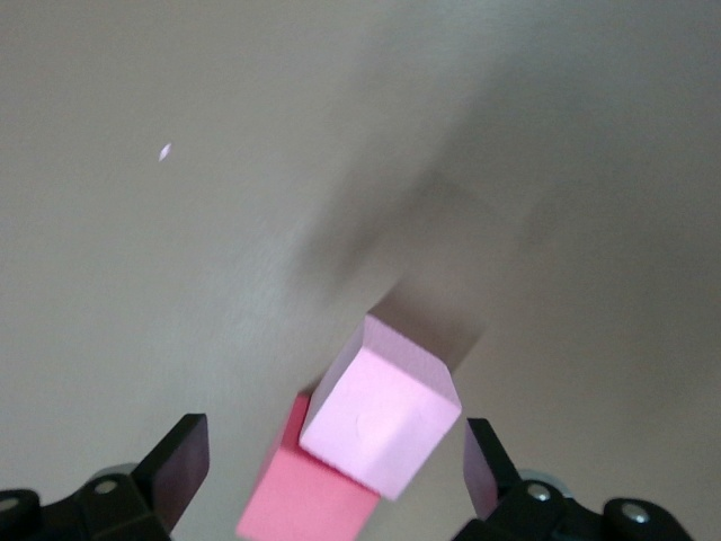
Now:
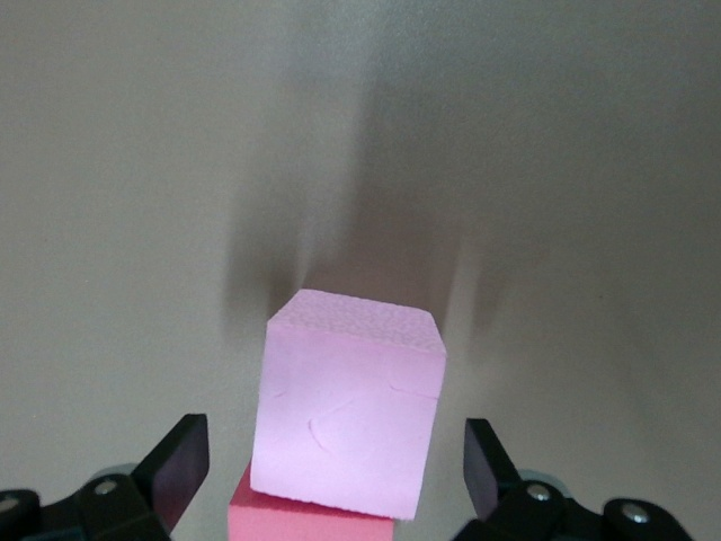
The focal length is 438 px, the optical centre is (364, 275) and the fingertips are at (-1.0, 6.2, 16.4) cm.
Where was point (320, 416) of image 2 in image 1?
[365, 415]
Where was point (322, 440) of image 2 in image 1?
[360, 431]
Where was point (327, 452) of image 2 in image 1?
[359, 440]
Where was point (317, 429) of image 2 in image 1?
[360, 423]
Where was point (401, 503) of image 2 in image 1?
[391, 487]
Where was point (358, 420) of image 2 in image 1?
[389, 428]
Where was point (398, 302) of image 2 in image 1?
[431, 350]
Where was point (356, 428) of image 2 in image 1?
[385, 432]
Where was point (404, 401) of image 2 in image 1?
[423, 427]
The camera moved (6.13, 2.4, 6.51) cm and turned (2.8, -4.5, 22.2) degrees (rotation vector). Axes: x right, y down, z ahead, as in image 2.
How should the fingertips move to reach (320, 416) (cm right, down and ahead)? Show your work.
In image 1: (365, 415)
Lens distortion: small
Corrected for the turn = (365, 415) rotated by (-2.8, 4.5, -22.2) degrees = (457, 422)
Disparity in x = 457 − 320 = 137 px
Pixels from centre = 457 − 364 = 93 px
Depth = (focal length × move right − pixels from centre × move ahead) ÷ disparity = (438 × 6.13 − 93 × 6.51) ÷ 137 = (2684.94 − 605.43) ÷ 137 = 2079.51 ÷ 137 = 15.2 cm
Right of the camera = (x − centre x) × depth ÷ focal length = (320 − 364) × 15.2 ÷ 438 = -1.5 cm
Down from the camera = (y − centre y) × depth ÷ focal length = (416 − 275) × 15.2 ÷ 438 = 4.9 cm
Offset = (right, down, depth) − fingertips = (-1.5, 4.9, 15.2) − (-1.0, 6.2, 16.4) = (-0.5, -1.3, -1.2) cm
Would the fingertips close on that exact spot? maybe
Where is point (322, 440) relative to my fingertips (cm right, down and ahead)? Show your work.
In image 1: (360, 431)
Lens distortion: small
Corrected for the turn = (360, 431) rotated by (-2.8, 4.5, -22.2) degrees = (459, 439)
Disparity in x = 459 − 322 = 137 px
Pixels from centre = 459 − 364 = 95 px
Depth = (focal length × move right − pixels from centre × move ahead) ÷ disparity = (438 × 6.13 − 95 × 6.51) ÷ 137 = (2684.94 − 618.45) ÷ 137 = 2066.49 ÷ 137 = 15.1 cm
Right of the camera = (x − centre x) × depth ÷ focal length = (322 − 364) × 15.1 ÷ 438 = -1.4 cm
Down from the camera = (y − centre y) × depth ÷ focal length = (440 − 275) × 15.1 ÷ 438 = 5.7 cm
Offset = (right, down, depth) − fingertips = (-1.4, 5.7, 15.1) − (-1.0, 6.2, 16.4) = (-0.4, -0.5, -1.3) cm
Would the fingertips close on that exact spot? yes
